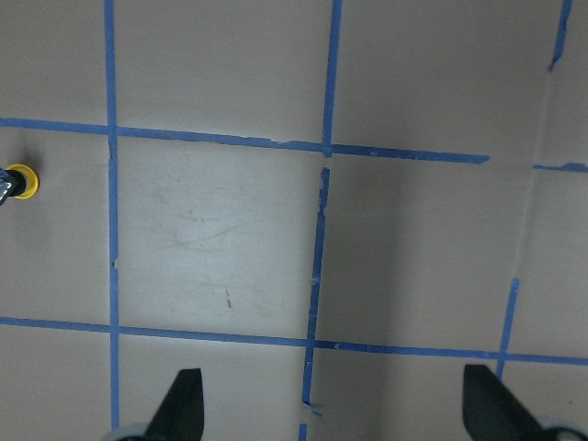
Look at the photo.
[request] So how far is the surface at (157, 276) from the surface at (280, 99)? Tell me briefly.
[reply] It's about 25 centimetres.
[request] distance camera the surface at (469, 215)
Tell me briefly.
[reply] It's 49 centimetres away.
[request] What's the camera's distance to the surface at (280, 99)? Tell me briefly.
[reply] That's 47 centimetres.
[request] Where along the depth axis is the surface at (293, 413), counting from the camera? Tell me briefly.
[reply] Estimated at 54 centimetres.
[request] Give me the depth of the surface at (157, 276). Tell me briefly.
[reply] Approximately 51 centimetres.
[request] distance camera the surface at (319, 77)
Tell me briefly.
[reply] 46 centimetres from the camera.
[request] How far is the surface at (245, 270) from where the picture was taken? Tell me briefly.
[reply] It's 51 centimetres away.
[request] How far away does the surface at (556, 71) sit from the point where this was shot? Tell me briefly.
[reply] The camera is 46 centimetres from the surface at (556, 71).
